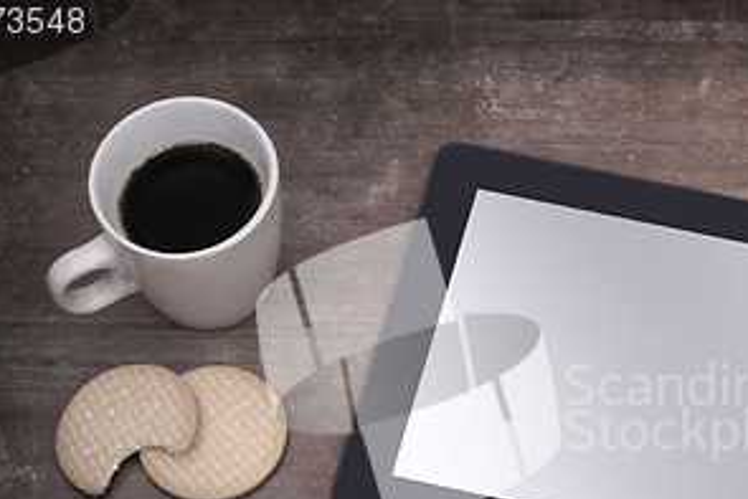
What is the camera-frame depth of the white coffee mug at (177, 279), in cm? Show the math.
Edge pixels: (51, 265), (278, 264)
Physical size across the view ≈ 11.9 cm
Size in the image = √((278 − 51)² + (265 − 264)²) = 227 px
Focal length ≈ 1360 px
Distance = focal length × physical size ÷ size in the image = 1360 × 11.9 ÷ 227 = 71.3 cm
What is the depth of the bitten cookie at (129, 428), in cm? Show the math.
Edge pixels: (56, 459), (188, 387)
Physical size across the view ≈ 8.2 cm
Size in the image = √((188 − 56)² + (459 − 387)²) = 150 px
Distance = focal length × physical size ÷ size in the image = 1360 × 8.2 ÷ 150 = 74.3 cm
